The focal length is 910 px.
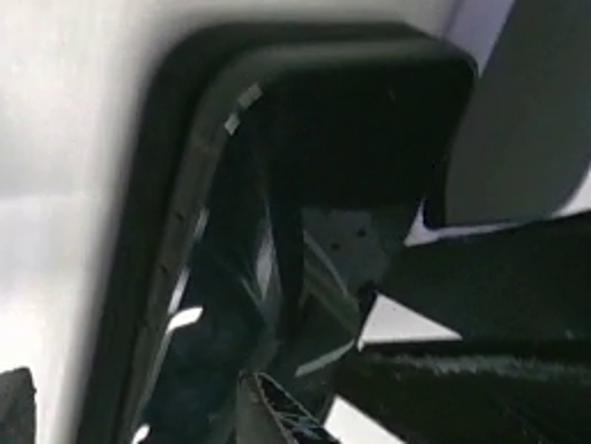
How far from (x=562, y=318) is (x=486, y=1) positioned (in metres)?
0.082

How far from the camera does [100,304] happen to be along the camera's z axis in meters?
0.181

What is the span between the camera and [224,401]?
20.1 centimetres

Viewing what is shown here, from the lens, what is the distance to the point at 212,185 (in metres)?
0.159

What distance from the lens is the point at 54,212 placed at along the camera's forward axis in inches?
6.34

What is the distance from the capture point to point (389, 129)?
0.610ft

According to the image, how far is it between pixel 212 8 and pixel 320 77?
0.023 meters

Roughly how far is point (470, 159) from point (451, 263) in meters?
0.028

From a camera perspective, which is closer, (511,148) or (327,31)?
(327,31)

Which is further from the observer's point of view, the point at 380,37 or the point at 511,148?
the point at 511,148

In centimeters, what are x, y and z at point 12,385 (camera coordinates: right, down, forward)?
(-4.2, 2.4, 12.9)

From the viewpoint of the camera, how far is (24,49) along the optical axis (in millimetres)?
140

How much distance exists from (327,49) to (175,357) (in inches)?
2.61

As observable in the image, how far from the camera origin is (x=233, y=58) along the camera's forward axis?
15.6 cm

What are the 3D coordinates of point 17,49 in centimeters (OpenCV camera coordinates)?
(-4.4, -2.7, 14.0)

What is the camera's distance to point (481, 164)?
23.2cm

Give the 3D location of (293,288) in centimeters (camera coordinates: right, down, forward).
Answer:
(-0.1, 1.4, 19.4)

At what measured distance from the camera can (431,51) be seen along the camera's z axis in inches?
7.27

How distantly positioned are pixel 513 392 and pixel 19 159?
109 millimetres

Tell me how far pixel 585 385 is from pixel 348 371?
5.0 centimetres
